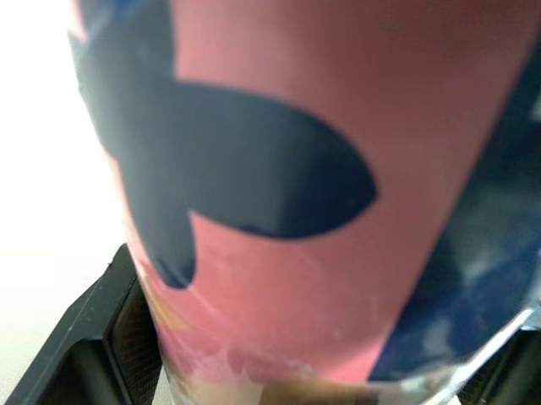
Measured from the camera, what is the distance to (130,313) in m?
0.06

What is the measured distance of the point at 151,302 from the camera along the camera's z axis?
65mm

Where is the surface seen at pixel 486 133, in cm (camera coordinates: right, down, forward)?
(2.9, -0.9, 4.3)

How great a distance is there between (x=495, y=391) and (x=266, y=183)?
6.2 centimetres

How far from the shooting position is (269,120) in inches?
1.63

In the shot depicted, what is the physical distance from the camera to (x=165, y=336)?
0.219 ft

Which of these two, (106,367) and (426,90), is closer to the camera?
(426,90)

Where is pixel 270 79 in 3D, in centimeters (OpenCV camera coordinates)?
(0.0, -1.5, 4.0)

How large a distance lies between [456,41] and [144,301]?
2.71 inches

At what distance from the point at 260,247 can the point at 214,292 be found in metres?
0.01

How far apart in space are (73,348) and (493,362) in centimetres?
7.7

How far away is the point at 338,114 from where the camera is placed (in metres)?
0.04

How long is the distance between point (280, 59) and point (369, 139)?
0.048ft

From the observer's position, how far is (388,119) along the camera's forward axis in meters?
0.04

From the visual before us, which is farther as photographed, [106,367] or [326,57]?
[106,367]

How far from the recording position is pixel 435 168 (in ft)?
0.14

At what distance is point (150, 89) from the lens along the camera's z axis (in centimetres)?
4.5

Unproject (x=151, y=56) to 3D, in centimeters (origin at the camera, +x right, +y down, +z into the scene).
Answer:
(-1.5, -1.9, 4.3)

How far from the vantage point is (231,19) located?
0.125 feet
